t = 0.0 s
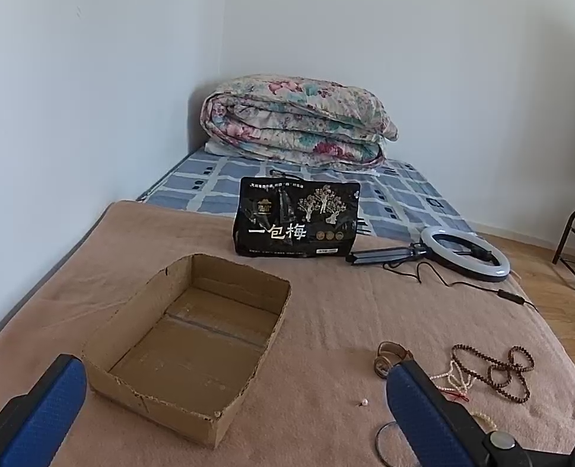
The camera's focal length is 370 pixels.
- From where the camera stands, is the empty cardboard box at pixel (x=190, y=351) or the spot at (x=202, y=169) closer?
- the empty cardboard box at pixel (x=190, y=351)
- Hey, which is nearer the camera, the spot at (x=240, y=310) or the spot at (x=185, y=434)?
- the spot at (x=185, y=434)
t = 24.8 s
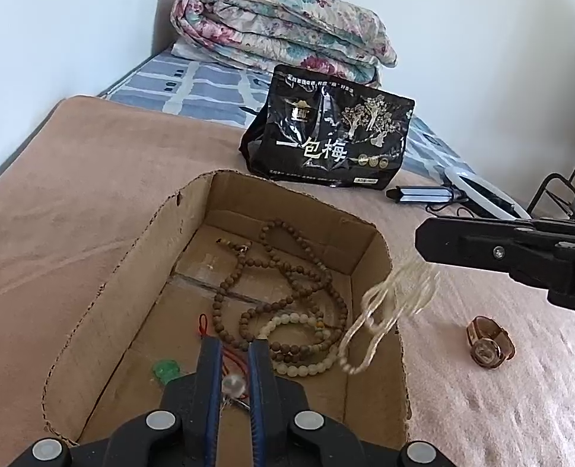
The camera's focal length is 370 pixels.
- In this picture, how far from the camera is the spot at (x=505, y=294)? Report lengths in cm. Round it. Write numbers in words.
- forty-five centimetres
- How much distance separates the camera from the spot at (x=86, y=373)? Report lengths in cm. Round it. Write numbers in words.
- sixteen centimetres
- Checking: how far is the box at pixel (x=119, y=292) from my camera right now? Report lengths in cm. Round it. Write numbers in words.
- nineteen centimetres
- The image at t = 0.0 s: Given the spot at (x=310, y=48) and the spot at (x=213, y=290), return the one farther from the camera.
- the spot at (x=310, y=48)
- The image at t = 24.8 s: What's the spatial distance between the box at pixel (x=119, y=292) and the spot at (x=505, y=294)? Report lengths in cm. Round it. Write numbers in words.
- forty-eight centimetres
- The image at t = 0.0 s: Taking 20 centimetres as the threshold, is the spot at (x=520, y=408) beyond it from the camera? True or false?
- true
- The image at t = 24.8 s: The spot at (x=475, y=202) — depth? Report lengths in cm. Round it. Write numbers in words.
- sixty-five centimetres
